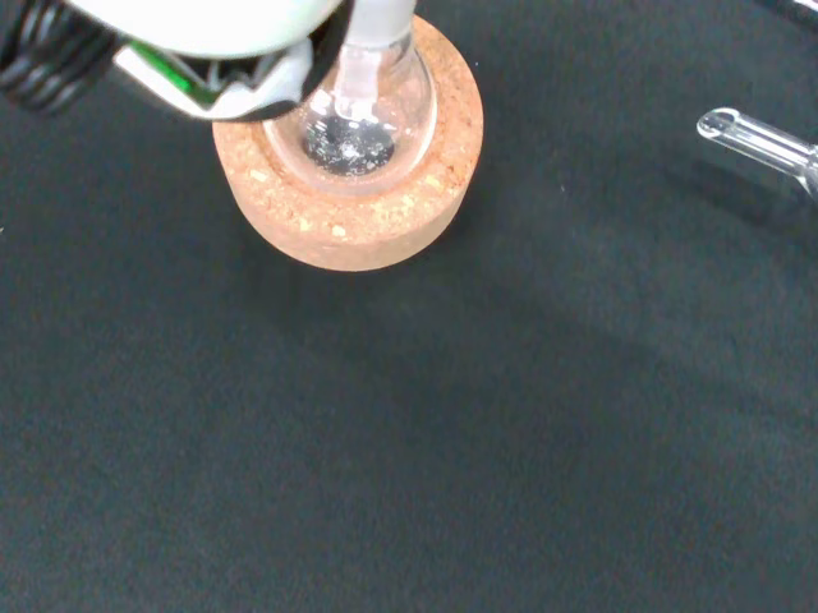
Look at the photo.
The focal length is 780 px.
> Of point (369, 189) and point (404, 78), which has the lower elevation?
The one that's lower is point (369, 189).
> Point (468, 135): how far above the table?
Measured up from the table, point (468, 135) is at 2.8 centimetres.
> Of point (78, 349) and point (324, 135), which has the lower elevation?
Of point (78, 349) and point (324, 135), point (78, 349) is lower.
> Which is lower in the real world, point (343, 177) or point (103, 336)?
The one that's lower is point (103, 336).
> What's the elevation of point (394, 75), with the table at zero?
Measured up from the table, point (394, 75) is at 5.5 centimetres.
